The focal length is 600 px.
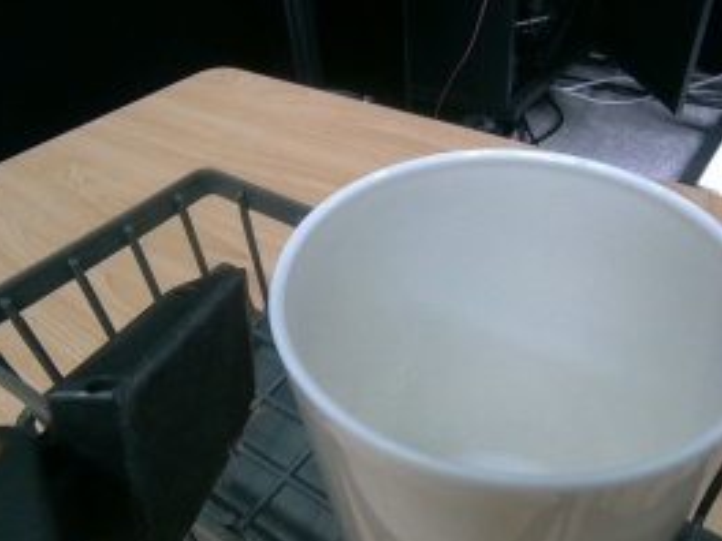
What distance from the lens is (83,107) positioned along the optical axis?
114.2cm

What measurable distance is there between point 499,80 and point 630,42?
45.0cm

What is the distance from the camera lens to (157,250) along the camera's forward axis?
0.363 meters

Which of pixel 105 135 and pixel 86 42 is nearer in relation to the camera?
pixel 105 135

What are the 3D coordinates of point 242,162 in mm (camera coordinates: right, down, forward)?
(-83, -77, 436)

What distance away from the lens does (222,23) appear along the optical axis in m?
1.309

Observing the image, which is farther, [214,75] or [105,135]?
[214,75]

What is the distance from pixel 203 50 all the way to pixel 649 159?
1073 millimetres

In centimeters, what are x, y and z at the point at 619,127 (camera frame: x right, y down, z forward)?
(70.9, -39.5, 156.4)

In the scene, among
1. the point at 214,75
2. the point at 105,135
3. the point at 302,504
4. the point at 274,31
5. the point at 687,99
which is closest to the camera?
the point at 302,504

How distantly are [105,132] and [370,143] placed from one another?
0.212 metres

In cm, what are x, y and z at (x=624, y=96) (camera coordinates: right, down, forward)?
(78.8, -52.0, 170.0)

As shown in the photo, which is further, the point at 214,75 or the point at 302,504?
the point at 214,75

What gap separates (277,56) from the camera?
1.437m

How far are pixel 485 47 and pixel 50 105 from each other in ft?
2.961

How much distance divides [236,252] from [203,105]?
21.8cm

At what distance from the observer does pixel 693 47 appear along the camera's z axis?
1.264m

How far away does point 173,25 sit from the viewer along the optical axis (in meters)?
1.222

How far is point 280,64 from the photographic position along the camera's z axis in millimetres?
1449

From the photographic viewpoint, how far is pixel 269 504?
0.199 m

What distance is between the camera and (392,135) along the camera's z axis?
0.450 metres

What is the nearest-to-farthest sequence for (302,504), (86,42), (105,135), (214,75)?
(302,504) < (105,135) < (214,75) < (86,42)

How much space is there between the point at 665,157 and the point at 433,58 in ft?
2.080
